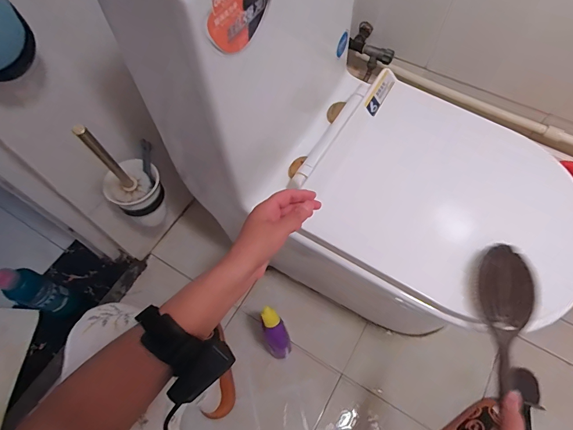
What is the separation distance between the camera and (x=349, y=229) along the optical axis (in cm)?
61.6

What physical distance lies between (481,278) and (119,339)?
463 mm

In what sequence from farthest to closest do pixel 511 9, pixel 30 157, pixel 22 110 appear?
pixel 511 9
pixel 30 157
pixel 22 110

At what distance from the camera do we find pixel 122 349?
360mm

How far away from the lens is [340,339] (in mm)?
870

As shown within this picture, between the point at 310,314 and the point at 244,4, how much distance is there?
71.0 cm

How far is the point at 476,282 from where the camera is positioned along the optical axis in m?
0.504

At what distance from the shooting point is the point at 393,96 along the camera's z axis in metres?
0.667

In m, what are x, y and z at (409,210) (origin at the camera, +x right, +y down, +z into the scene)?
(0.212, -0.008, 0.621)

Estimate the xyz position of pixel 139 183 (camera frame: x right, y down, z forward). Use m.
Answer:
(-0.272, -0.059, 0.669)

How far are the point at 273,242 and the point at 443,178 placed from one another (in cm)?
38.0

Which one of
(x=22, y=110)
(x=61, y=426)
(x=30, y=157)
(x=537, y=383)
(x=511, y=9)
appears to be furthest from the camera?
(x=537, y=383)

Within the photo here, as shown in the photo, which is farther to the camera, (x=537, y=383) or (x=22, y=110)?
(x=537, y=383)

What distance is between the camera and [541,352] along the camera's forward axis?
32.77 inches

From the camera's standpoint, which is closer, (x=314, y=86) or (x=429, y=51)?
(x=314, y=86)

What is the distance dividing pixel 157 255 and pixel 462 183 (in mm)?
741

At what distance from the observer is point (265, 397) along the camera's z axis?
82.0 cm

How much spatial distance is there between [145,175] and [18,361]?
513mm

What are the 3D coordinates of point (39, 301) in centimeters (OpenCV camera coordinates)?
(-50.7, 17.8, 73.9)

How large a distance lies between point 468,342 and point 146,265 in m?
0.814

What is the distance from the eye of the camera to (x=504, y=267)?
500 mm

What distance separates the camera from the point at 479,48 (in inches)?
31.76

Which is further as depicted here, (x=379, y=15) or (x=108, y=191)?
(x=379, y=15)
